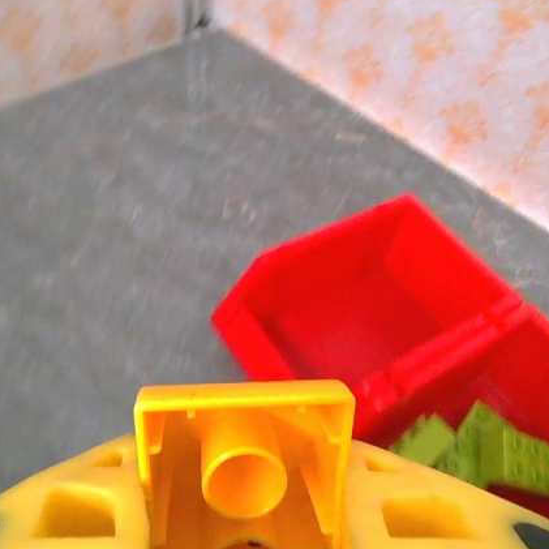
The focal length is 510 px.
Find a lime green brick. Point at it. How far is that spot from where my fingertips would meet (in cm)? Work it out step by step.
Where the fingertips would meet: pixel (255, 466), depth ~ 9.3 cm
Lime green brick: pixel (432, 436), depth ~ 32.4 cm
Ahead = object depth - fingertip depth = 32.4 - 9.3 = 23.1 cm
Right of the fingertips ~ 11.4 cm
Down from the fingertips ~ 6.8 cm
Total distance = sqrt(ahead**2 + right**2 + down**2) = sqrt(23.1**2 + 11.4**2 + 6.8**2) = 26.6 cm
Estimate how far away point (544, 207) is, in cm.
52.1
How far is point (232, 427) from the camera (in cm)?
7.4
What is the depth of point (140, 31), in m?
0.717
